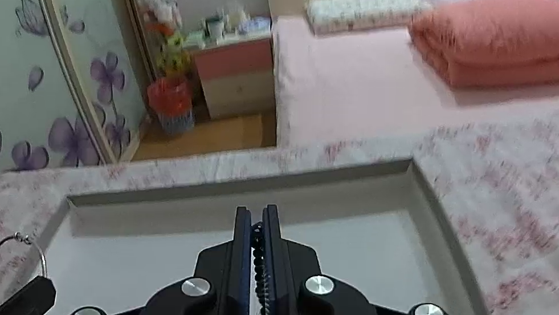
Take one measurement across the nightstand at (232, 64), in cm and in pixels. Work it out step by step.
Actual size ≈ 46.7 cm
Edges: (229, 36), (240, 114)
Size in the image = √((240 - 229)² + (114 - 36)²) = 79 px
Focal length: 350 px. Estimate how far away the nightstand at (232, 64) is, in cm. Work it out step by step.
Distance from the camera = focal length · actual size / size in the image = 350 · 46.7 / 79 = 206.9 cm
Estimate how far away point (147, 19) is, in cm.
200.2
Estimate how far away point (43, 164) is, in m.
1.218
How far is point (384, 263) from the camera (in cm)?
22.4
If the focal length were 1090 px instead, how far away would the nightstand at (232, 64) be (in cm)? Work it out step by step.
Distance from the camera = focal length · actual size / size in the image = 1090 · 46.7 / 79 = 644.3 cm
